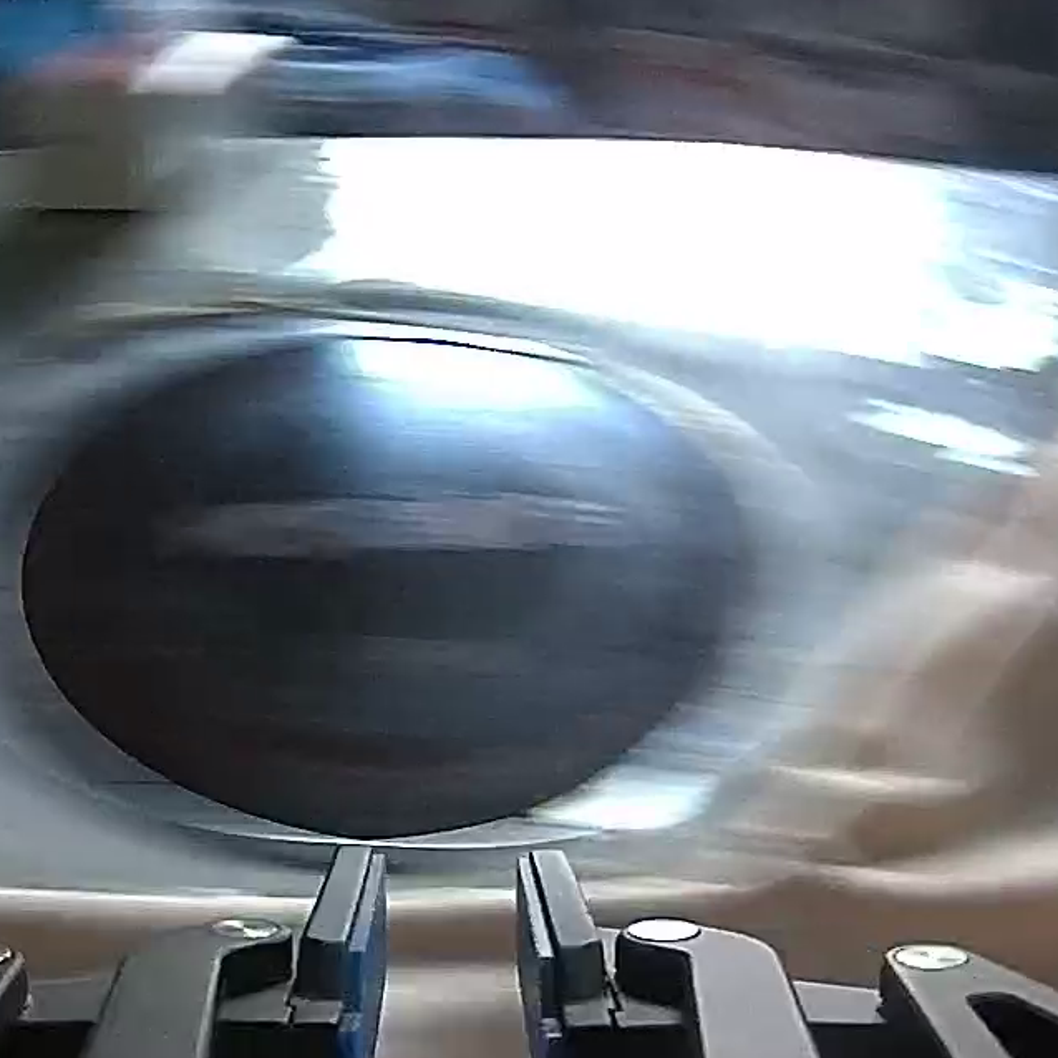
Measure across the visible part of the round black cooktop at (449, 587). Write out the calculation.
True span ≈ 18.8 cm
Endpoints: (22, 587), (742, 587)
Span in pixels = 742 - 22 = 720 px
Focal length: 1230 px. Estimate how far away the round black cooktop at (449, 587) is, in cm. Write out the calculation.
Distance = focal length × true span / span in pixels = 1230 × 18.8 / 720 = 32.1 cm
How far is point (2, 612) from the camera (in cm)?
29.7
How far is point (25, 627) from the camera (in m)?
0.293
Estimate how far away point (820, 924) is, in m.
0.211
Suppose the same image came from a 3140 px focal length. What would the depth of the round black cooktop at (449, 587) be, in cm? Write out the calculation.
Distance = focal length × true span / span in pixels = 3140 × 18.8 / 720 = 82.0 cm
